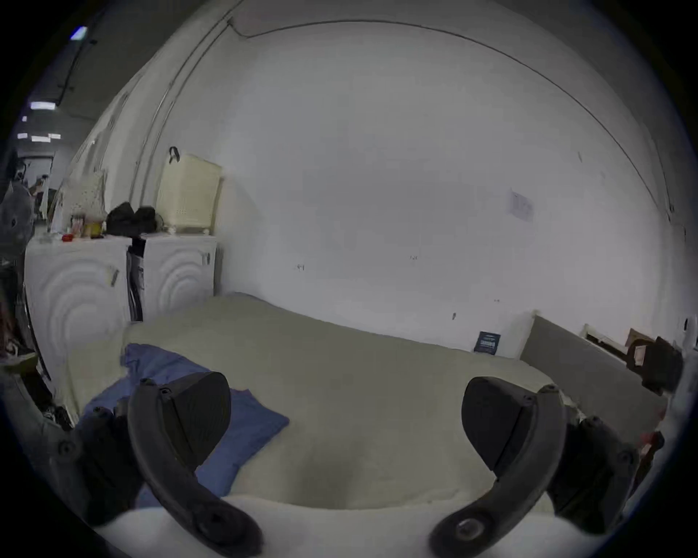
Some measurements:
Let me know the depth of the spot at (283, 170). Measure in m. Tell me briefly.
Looks like 1.169 metres.
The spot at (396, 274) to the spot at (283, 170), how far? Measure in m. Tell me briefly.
It comes to 0.969 metres.
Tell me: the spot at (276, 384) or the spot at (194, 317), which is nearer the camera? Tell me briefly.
The spot at (276, 384) is closer to the camera.
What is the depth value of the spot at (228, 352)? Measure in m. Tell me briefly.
0.629 metres from the camera.
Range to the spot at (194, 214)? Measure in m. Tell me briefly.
It's about 1.033 metres away.
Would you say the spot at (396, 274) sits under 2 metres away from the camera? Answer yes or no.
Yes
